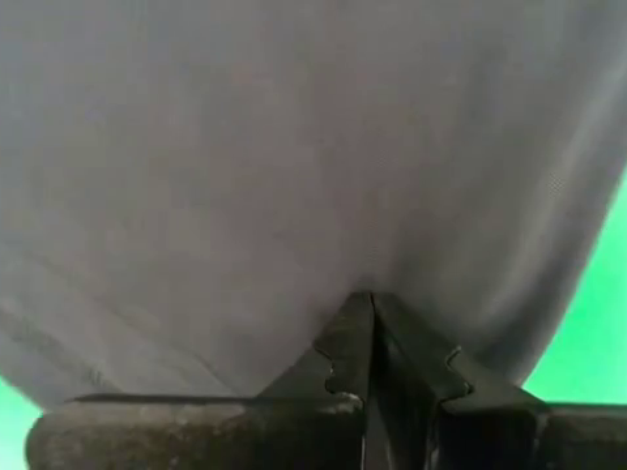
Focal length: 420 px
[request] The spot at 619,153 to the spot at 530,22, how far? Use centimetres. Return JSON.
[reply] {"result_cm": 3.7}
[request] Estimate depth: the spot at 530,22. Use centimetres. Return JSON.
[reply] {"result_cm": 9.6}
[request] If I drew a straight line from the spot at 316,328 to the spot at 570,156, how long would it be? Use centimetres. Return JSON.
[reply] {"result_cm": 7.8}
